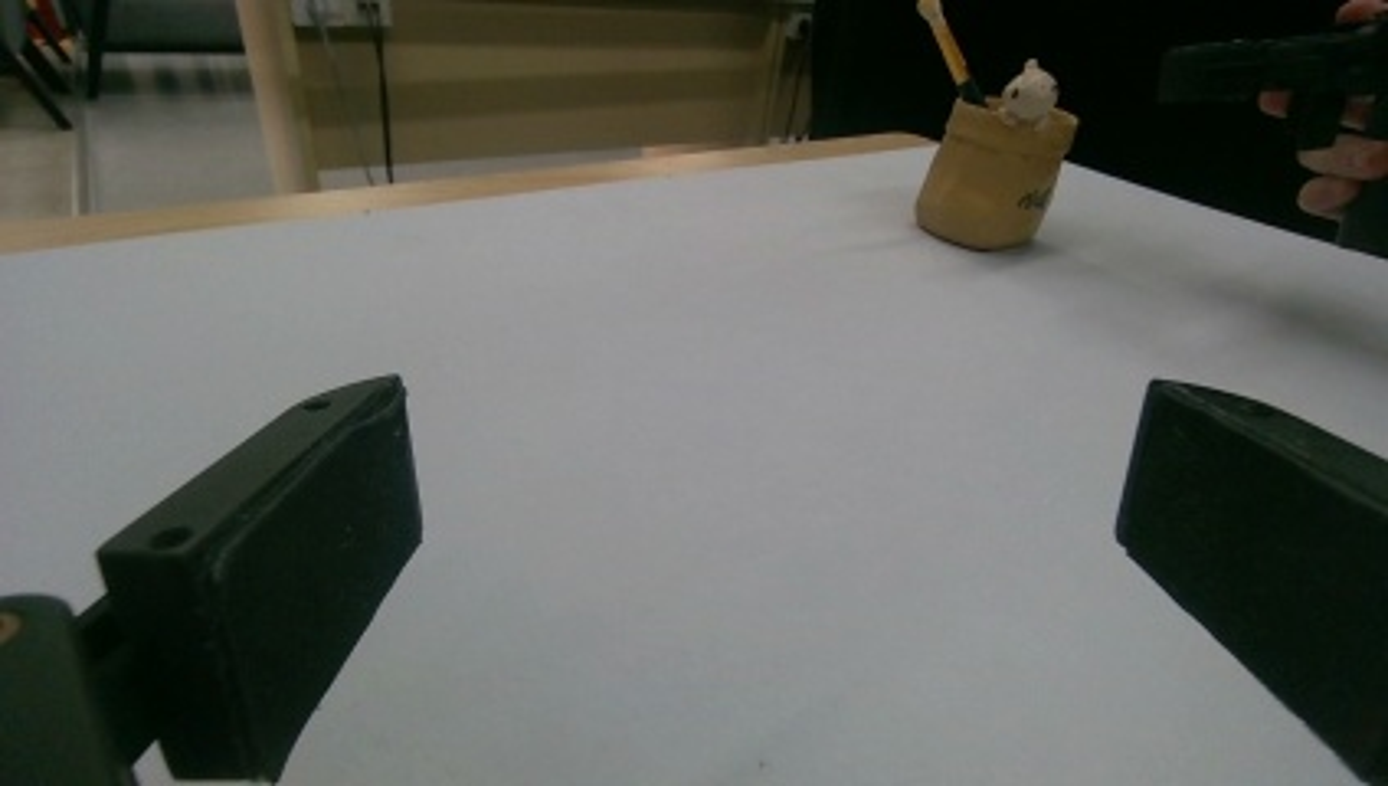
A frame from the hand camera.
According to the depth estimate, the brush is 41.2 cm from the camera.
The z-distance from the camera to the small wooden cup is 41.0 cm.
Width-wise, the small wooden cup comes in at 7.3 cm.
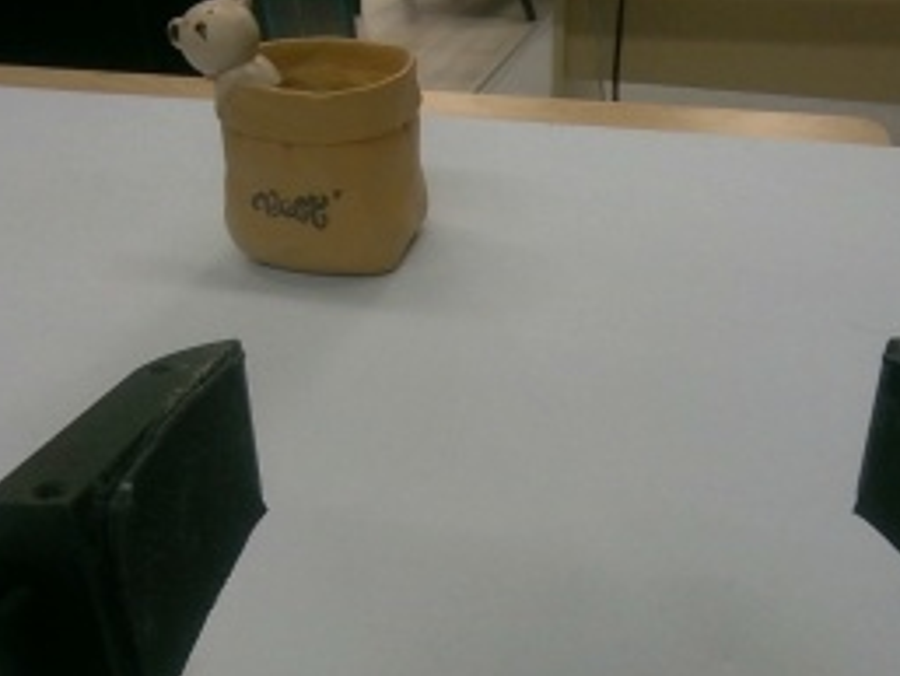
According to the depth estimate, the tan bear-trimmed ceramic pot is 28.8 cm from the camera.
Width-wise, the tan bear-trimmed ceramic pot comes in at 7.4 cm.
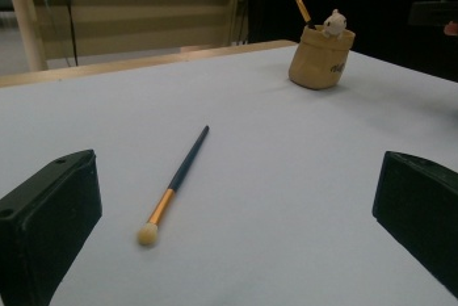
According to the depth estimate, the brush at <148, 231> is 17.7 cm from the camera.
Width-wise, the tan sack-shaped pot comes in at 7.3 cm.
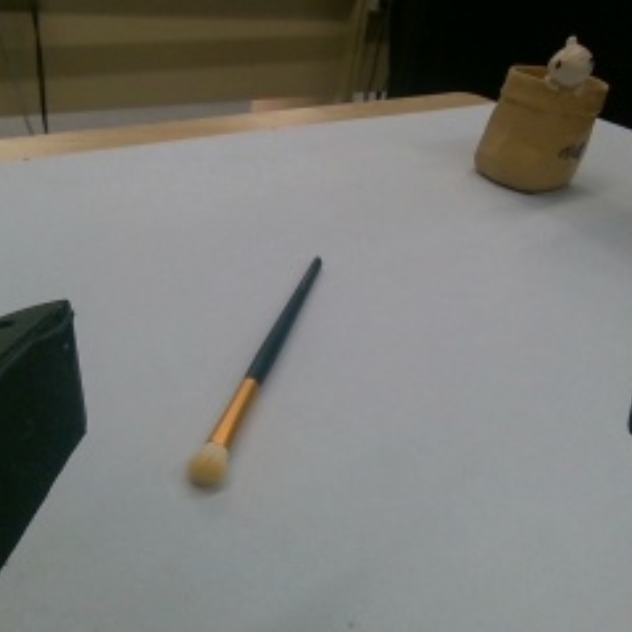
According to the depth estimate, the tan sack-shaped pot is 40.1 cm from the camera.
